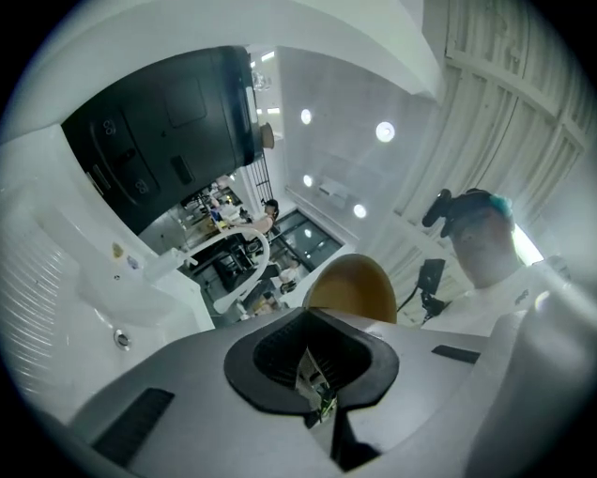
Taking 10 centimetres as the threshold, is the bowl located at [354, 285] beyond it from the camera? (Y/N)
Y
Estimate the distance from the camera to pixel [289, 110]. Give it in centimeters. Leave out the unit.
392
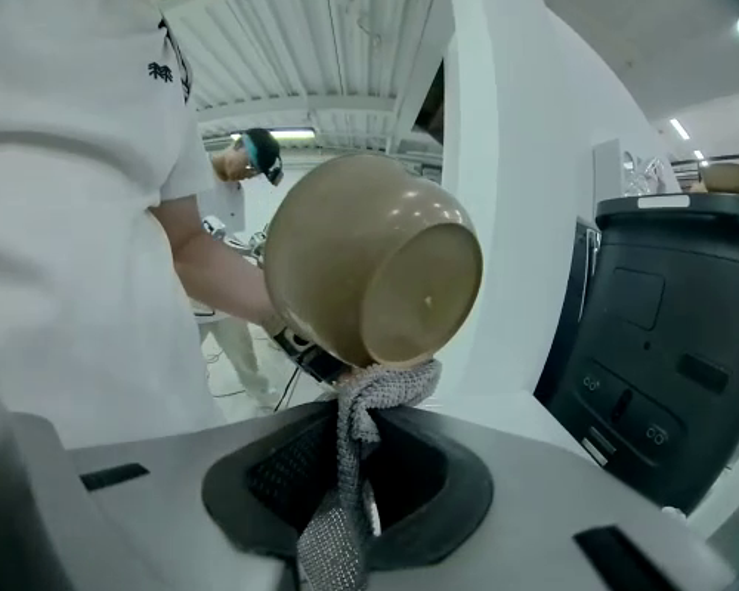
Taking 4 centimetres as the threshold, is the grey knitted cloth located at [383, 390] beyond it from the camera? (Y/N)
Y
Estimate the distance from the camera to pixel [234, 108]. Give it in centimeters. Leave out the unit.
212
